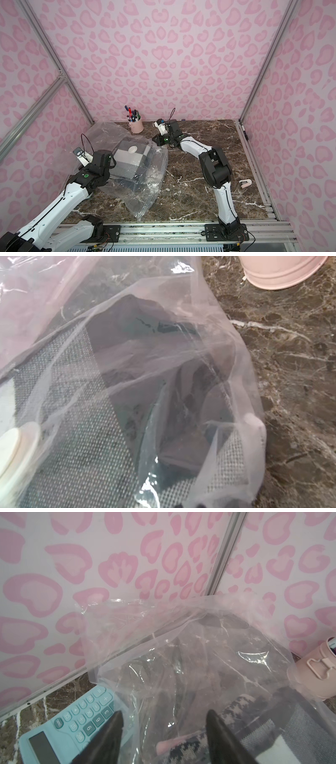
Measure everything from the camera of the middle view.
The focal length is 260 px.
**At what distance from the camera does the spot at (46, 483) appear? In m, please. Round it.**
0.16 m

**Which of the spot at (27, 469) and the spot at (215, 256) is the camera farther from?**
The spot at (215, 256)

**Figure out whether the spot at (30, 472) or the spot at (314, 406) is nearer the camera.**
The spot at (30, 472)

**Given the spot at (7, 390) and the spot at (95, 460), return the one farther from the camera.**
The spot at (7, 390)

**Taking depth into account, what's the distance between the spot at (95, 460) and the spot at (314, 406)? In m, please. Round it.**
0.17 m

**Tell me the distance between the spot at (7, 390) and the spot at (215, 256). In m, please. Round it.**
0.27 m

